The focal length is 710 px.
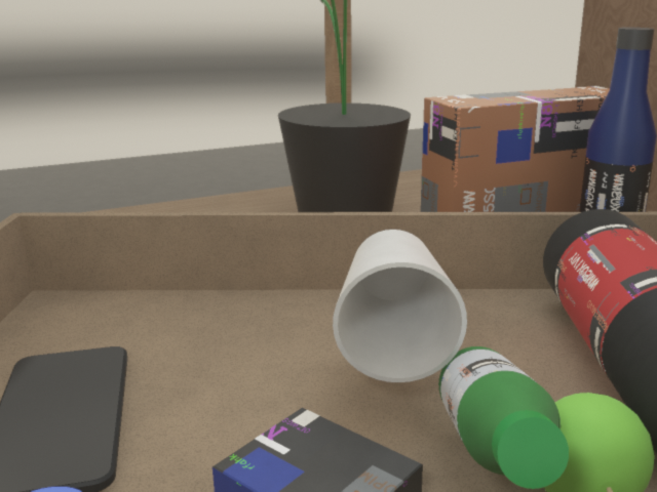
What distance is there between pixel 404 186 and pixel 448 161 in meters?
0.329

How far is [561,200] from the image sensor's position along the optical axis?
27.52 inches

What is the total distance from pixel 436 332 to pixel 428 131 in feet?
0.916

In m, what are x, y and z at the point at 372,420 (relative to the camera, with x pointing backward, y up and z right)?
(-0.459, -0.113, 0.028)

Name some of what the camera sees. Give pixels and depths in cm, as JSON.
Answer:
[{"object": "bottle", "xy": [504, 417], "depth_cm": 31.1}, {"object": "cup", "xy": [398, 311], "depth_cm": 50.5}, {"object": "phone", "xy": [55, 424], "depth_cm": 45.0}]

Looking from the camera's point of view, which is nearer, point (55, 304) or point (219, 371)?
point (219, 371)

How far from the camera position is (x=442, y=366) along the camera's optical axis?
436mm

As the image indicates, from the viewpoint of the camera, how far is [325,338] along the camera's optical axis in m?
0.564

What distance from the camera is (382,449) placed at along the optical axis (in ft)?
1.270

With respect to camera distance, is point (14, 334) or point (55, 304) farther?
point (55, 304)

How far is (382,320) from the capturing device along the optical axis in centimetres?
49.4

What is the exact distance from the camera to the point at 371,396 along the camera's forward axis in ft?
1.593

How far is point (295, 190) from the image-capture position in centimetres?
79.0

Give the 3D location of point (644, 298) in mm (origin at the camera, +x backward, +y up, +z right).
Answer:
(-435, -33, 198)

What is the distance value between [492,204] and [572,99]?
0.411 ft

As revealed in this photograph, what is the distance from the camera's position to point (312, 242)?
636 mm

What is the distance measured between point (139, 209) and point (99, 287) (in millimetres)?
254
